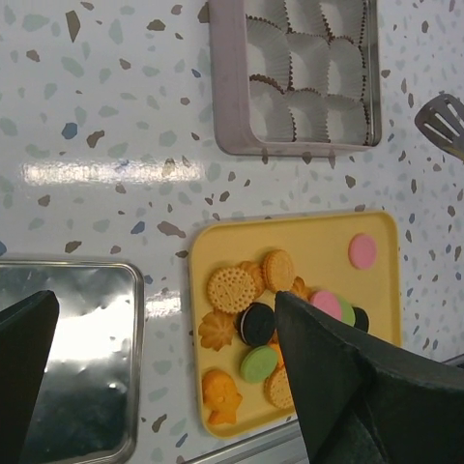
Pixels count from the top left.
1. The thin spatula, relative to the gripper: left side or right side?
right
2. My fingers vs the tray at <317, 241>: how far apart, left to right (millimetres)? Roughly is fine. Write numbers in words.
right: one hundred sixty-six millimetres
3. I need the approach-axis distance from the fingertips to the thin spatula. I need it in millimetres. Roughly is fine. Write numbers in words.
two hundred seventy-one millimetres
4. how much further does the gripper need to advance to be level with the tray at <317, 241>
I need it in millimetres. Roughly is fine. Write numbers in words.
two hundred nine millimetres
